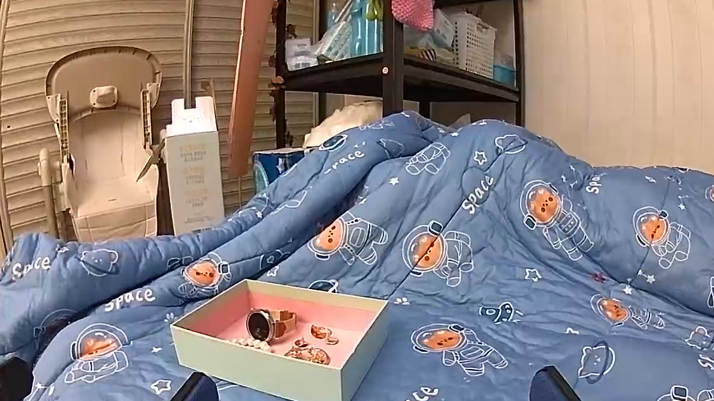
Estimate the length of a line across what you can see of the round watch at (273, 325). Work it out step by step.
True size: about 5.7 cm
Opposite edges: (245, 325), (293, 326)
Size in pixels = sqrt((293 - 245)^2 + (326 - 325)^2) = 48 px
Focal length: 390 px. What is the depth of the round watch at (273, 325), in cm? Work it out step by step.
Depth = focal length * true size / size in pixels = 390 * 5.7 / 48 = 46.3 cm
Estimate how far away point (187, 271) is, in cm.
52.0
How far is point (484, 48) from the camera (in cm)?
117.4
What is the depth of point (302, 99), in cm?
197.8
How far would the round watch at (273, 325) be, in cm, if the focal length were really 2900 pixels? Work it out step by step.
Depth = focal length * true size / size in pixels = 2900 * 5.7 / 48 = 344.4 cm
